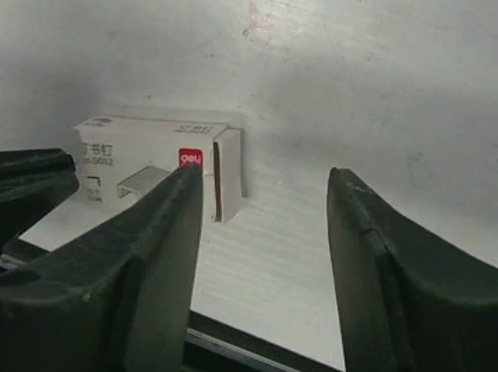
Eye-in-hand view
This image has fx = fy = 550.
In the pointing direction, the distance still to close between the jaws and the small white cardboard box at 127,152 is 2.6 centimetres.
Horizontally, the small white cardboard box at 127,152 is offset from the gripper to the left.
